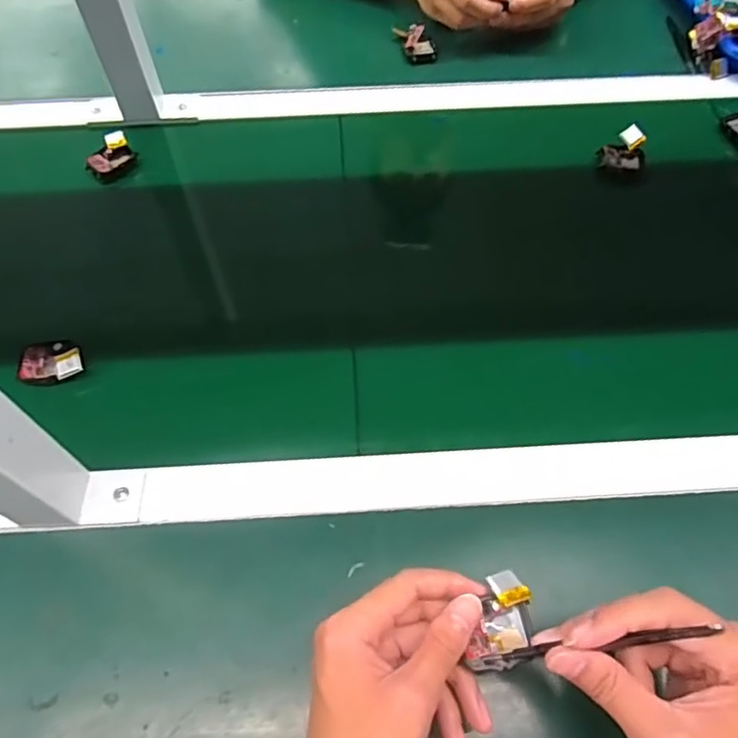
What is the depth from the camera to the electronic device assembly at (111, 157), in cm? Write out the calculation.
Edges: (86, 169), (128, 142)
Real size across the line of sight: about 5.1 cm
Size in pixels = sqrt((128 - 86)^2 + (169 - 142)^2) = 50 px
Focal length: about 590 px
Depth = focal length * real size / size in pixels = 590 * 5.1 / 50 = 60.2 cm
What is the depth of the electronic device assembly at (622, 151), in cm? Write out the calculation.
Edges: (596, 155), (644, 155)
Real size across the line of sight: about 4.8 cm
Size in pixels = 644 - 596 = 48 px
Depth = focal length * real size / size in pixels = 590 * 4.8 / 48 = 59.0 cm
